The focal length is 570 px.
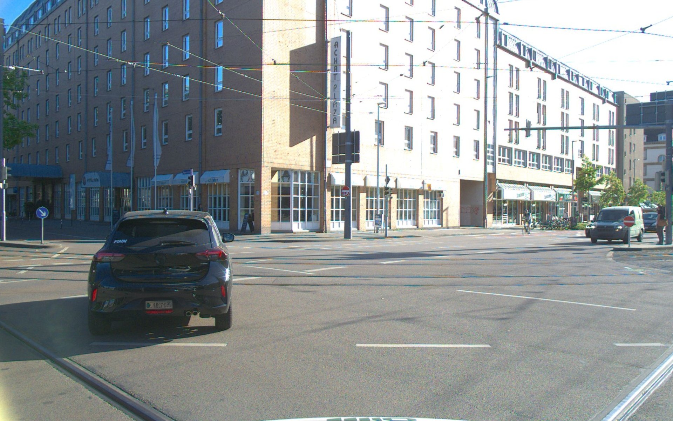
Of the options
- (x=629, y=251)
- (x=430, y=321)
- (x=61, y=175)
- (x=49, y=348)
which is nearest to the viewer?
(x=49, y=348)

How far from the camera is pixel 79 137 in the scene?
58.1m

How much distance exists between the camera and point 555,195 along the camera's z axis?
68.2m

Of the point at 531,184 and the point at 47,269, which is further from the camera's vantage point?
the point at 531,184

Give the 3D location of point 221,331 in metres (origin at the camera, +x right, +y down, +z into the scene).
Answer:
(-1.44, 1.40, 6.72)

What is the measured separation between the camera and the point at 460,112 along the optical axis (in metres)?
51.9

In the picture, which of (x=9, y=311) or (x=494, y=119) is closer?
(x=9, y=311)

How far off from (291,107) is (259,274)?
923 inches

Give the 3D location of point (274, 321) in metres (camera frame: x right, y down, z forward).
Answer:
(-0.93, 1.50, 7.84)

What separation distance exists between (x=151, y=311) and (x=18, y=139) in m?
29.2

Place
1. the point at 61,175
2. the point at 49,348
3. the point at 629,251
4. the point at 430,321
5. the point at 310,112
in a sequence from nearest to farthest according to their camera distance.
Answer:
1. the point at 49,348
2. the point at 430,321
3. the point at 629,251
4. the point at 310,112
5. the point at 61,175

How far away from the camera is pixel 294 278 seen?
496 inches

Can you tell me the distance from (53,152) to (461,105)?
45.8 meters

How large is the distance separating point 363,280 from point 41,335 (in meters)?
6.51

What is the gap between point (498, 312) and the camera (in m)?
8.45

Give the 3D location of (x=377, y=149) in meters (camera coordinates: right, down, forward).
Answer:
(2.50, -3.79, 39.50)

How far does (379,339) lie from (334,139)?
28.7 metres

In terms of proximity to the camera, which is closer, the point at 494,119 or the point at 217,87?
the point at 217,87

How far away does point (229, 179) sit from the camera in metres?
36.3

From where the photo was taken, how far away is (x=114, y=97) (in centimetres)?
5075

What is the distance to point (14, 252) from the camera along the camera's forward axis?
68.9ft

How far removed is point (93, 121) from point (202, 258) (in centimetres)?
5387

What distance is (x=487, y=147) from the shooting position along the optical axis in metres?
56.1
